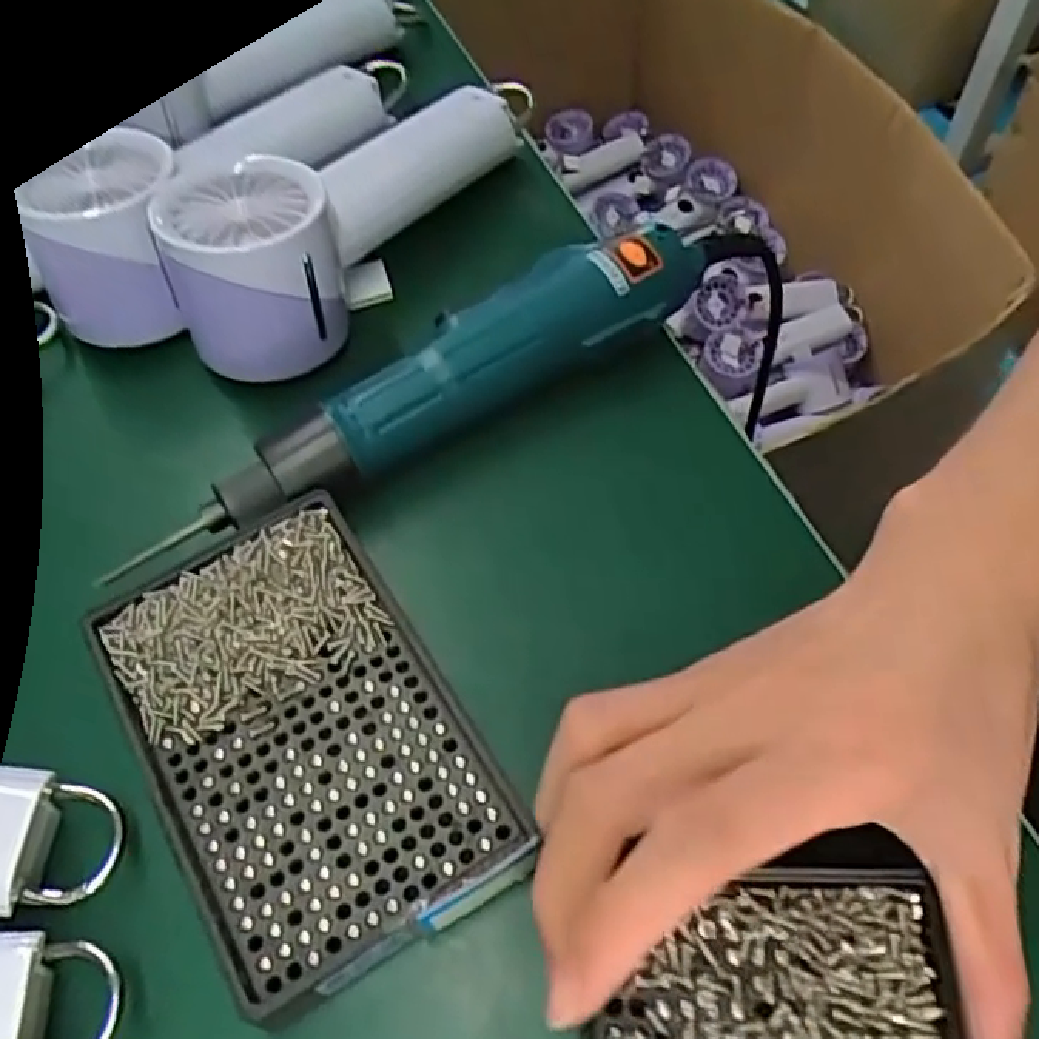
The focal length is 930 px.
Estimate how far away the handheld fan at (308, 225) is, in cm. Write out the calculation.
Endpoints: (148, 221), (530, 110)
Physical size ≈ 15.9 cm
Size in the image = √((530 - 148)² + (221 - 110)²) = 398 px
Distance from the camera = focal length × physical size / size in the image = 930 × 15.9 / 398 = 37.2 cm
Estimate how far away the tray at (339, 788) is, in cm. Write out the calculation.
Endpoints: (190, 561), (401, 947)
Physical size ≈ 13.7 cm
Size in the image = √((401 - 190)² + (947 - 561)²) = 440 px
Distance from the camera = focal length × physical size / size in the image = 930 × 13.7 / 440 = 29.0 cm
